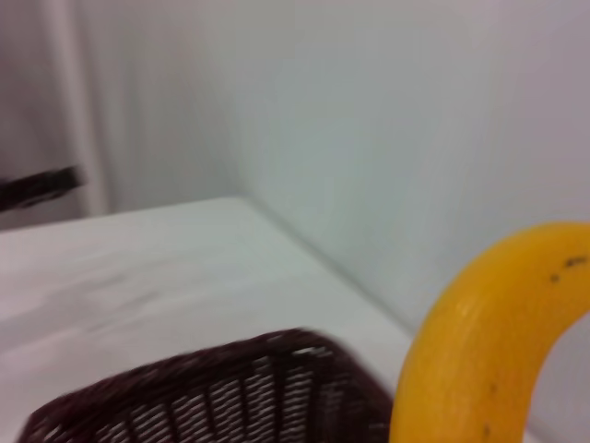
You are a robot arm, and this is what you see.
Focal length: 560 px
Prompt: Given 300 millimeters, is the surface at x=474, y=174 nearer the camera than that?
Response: no

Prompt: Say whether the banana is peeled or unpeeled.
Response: The banana is unpeeled.

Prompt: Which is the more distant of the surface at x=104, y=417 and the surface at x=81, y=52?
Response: the surface at x=81, y=52

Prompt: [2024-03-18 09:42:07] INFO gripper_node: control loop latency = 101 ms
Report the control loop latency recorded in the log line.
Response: The control loop latency recorded is 101 ms.

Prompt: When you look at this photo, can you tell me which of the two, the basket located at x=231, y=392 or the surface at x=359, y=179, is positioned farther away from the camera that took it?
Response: the surface at x=359, y=179

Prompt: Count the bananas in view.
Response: One banana

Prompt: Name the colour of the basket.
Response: Dark brown

